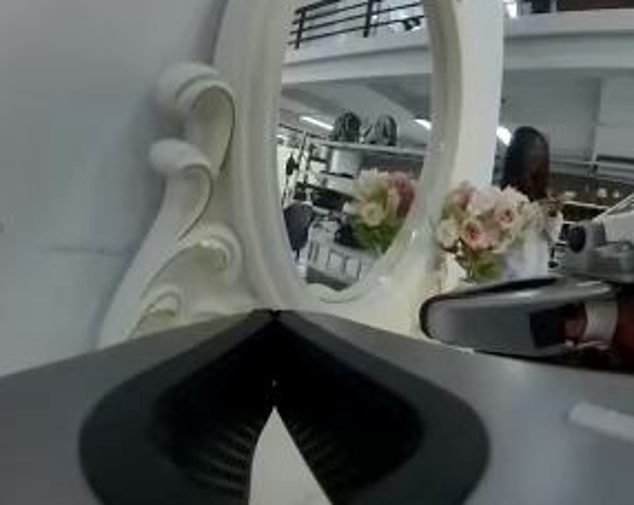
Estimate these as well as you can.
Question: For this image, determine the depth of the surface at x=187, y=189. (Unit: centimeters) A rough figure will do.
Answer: Close to 25 centimeters.

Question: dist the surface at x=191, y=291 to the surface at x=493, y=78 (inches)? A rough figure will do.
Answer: It's about 43 inches.

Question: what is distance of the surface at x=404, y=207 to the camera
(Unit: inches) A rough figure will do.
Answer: Approximately 25 inches.

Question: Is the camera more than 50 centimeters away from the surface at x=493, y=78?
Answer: yep

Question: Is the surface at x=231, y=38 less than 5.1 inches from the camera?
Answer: nope

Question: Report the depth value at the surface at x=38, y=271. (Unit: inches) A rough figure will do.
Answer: 9 inches from the camera.

